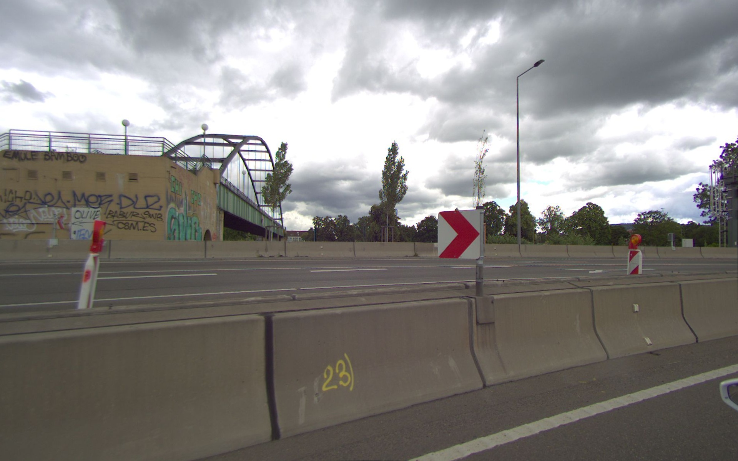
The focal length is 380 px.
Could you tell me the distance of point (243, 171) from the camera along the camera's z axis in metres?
41.8

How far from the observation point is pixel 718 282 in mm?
6211

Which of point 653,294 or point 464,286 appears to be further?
point 464,286

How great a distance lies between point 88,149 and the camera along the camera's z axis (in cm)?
1710

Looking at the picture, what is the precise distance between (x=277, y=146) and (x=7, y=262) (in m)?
18.4

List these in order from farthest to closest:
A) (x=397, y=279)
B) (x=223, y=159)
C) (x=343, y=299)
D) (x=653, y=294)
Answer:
(x=223, y=159) > (x=397, y=279) > (x=343, y=299) > (x=653, y=294)

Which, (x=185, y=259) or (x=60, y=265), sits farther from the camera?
(x=185, y=259)

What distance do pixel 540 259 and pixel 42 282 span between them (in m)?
19.6

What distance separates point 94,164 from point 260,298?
14.5 meters

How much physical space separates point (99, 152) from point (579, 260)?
23436 mm

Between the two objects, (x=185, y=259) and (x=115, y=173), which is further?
(x=115, y=173)

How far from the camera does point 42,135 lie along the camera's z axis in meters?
16.8

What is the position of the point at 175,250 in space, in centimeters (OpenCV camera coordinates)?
(-837, 70, 1614)

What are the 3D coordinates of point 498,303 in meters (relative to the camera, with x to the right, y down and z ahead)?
(1.33, 0.71, 3.96)

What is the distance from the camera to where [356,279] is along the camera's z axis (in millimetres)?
10569

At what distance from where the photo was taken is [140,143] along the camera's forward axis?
57.5ft

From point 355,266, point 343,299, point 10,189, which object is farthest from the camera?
point 10,189

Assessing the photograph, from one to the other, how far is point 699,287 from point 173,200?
20029 millimetres

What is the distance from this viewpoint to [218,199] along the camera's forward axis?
3044 centimetres

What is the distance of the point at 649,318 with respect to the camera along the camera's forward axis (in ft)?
17.4

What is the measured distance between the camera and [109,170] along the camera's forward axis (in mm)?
17084

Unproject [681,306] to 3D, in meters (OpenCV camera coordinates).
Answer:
(4.65, 1.05, 5.68)

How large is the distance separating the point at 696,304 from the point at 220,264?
13234mm
